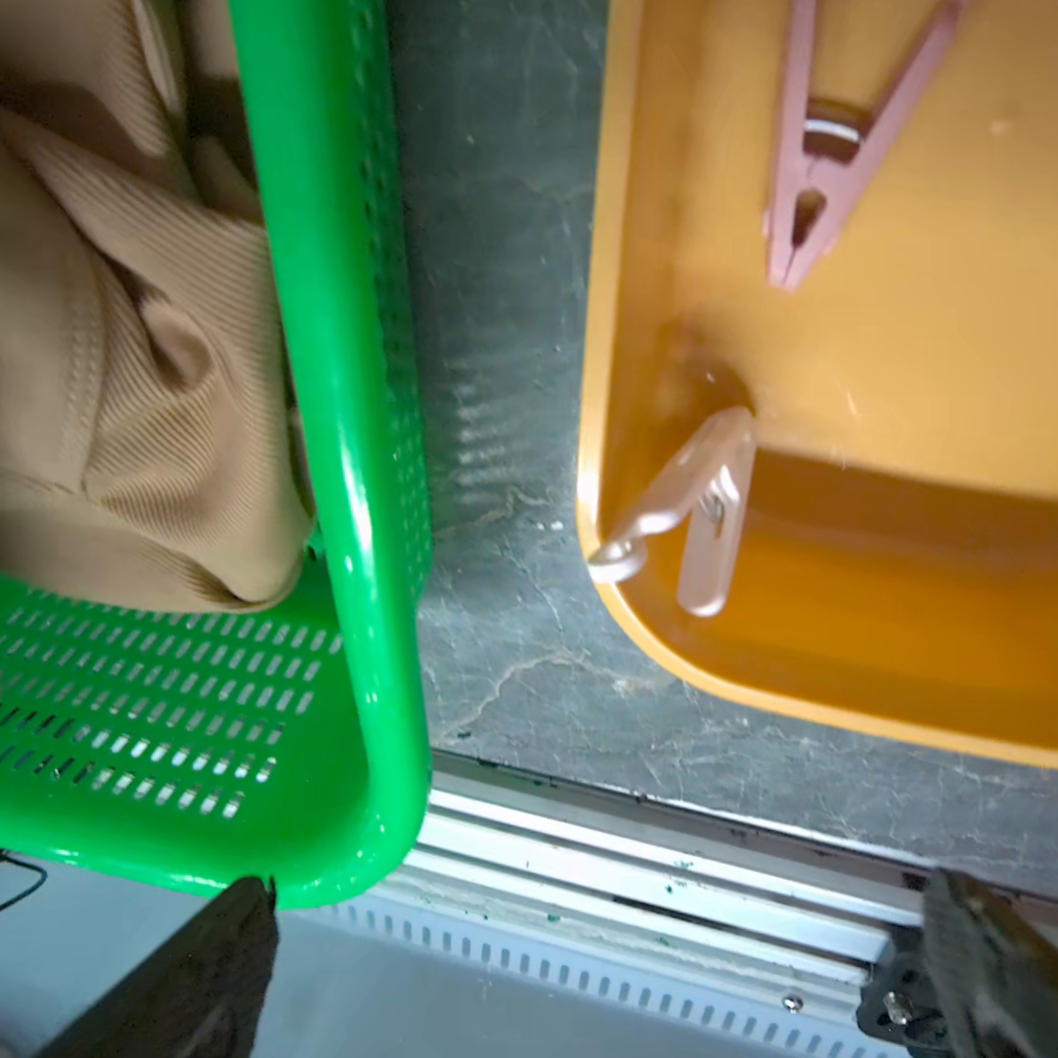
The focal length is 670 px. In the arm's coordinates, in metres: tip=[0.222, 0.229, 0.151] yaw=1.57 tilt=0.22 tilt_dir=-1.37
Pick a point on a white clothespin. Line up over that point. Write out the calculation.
White clothespin: pixel (700, 488)
Where the gripper would land: (669, 581)
Error right in the image ≈ 0.006 m
Error up in the image ≈ 0.020 m
Image right, in the arm's axes = (cos(yaw), sin(yaw)) = (cos(1.57), sin(1.57)) = (0.001, 1.000)
Image up, in the arm's axes = (-sin(yaw), cos(yaw)) = (-1.000, 0.001)
Move = error right * image right + error up * image up = 0.006 * (0.001, 1.000) + 0.020 * (-1.000, 0.001) = (-0.020, 0.006) m
Target = tip + move = (0.222, 0.229) + (-0.020, 0.006) = (0.202, 0.235) m
Length of the move = sqrt((-0.020)^2 + 0.006^2) = 0.021 m
Lined up to begin with (within 0.02 m)? 0.021 >= 0.02, so no
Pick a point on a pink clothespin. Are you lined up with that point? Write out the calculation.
Pink clothespin: pixel (834, 155)
Where the gripper would land: (669, 581)
Error right in the image ≈ 0.028 m
Error up in the image ≈ 0.087 m
Image right, in the arm's axes = (cos(yaw), sin(yaw)) = (cos(1.57), sin(1.57)) = (0.001, 1.000)
Image up, in the arm's axes = (-sin(yaw), cos(yaw)) = (-1.000, 0.001)
Move = error right * image right + error up * image up = 0.028 * (0.001, 1.000) + 0.087 * (-1.000, 0.001) = (-0.087, 0.028) m
Target = tip + move = (0.222, 0.229) + (-0.087, 0.028) = (0.135, 0.257) m
Length of the move = sqrt((-0.087)^2 + 0.028^2) = 0.091 m
Lined up (within 0.02 m)? 0.091 >= 0.02, so no
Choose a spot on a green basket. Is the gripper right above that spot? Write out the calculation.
Green basket: pixel (186, 752)
Where the gripper would land: (669, 581)
Error right in the image ≈ -0.152 m
Error up in the image ≈ -0.075 m
Image right, in the arm's axes = (cos(yaw), sin(yaw)) = (cos(1.57), sin(1.57)) = (0.001, 1.000)
Image up, in the arm's axes = (-sin(yaw), cos(yaw)) = (-1.000, 0.001)
Move = error right * image right + error up * image up = -0.152 * (0.001, 1.000) + (-0.075) * (-1.000, 0.001) = (0.075, -0.152) m
Target = tip + move = (0.222, 0.229) + (0.075, -0.152) = (0.297, 0.077) m
Length of the move = sqrt(0.075^2 + (-0.152)^2) = 0.169 m
Lined up (within 0.02 m)? 0.169 >= 0.02, so no
